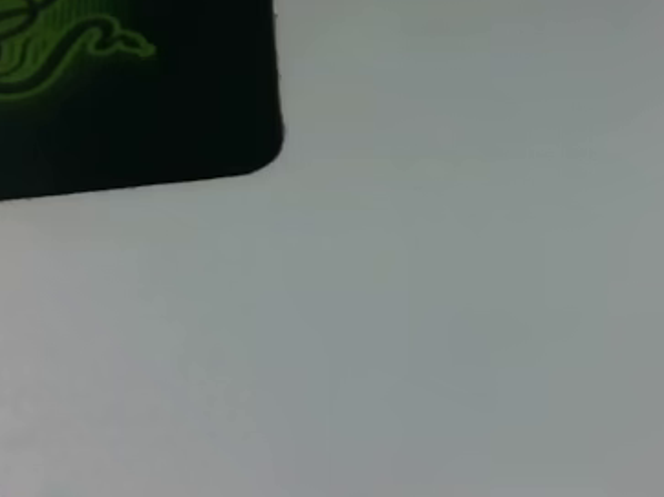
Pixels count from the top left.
**Please tell me the depth of the surface at (238, 130) as seen from the camera.**
50.2 cm

**Camera-to-surface at (6, 496) range?**
40.4 cm

**How far off is the surface at (6, 496) from the surface at (556, 44)?**
31.0 cm

**Quick one: depth of the surface at (556, 44)?**
52.1 cm

**Estimate the camera's range to the surface at (502, 139).**
48.8 cm

**What's the distance to the surface at (11, 245) from the camera position?**
47.1 cm

**How far away does the surface at (269, 50) sit from the point where this was shot?**
53.1 cm

